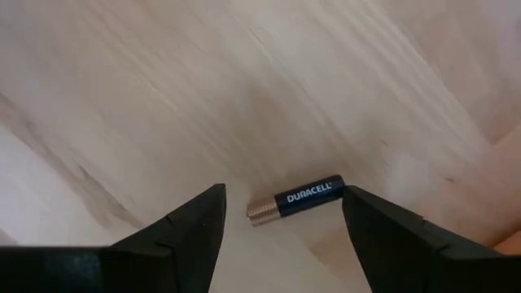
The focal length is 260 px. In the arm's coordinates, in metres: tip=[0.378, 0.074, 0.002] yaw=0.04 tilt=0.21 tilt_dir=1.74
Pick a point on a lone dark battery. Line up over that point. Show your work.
Lone dark battery: pixel (297, 199)
Where the gripper would land: (286, 189)
Offset right in the image ≈ 0.005 m
Offset up in the image ≈ -0.004 m
Image right, in the arm's axes = (cos(yaw), sin(yaw)) = (cos(0.04), sin(0.04)) = (0.999, 0.040)
Image up, in the arm's axes = (-sin(yaw), cos(yaw)) = (-0.040, 0.999)
Move = offset right × image right + offset up × image up = 0.005 × (0.999, 0.040) + (-0.004) × (-0.040, 0.999) = (0.005, -0.004) m
Goal = tip + move = (0.378, 0.074) + (0.005, -0.004) = (0.383, 0.070) m
Length of the move = √(0.005² + (-0.004)²) = 0.006 m
Lined up before the move (within 0.02 m)? 0.006 < 0.02, so yes
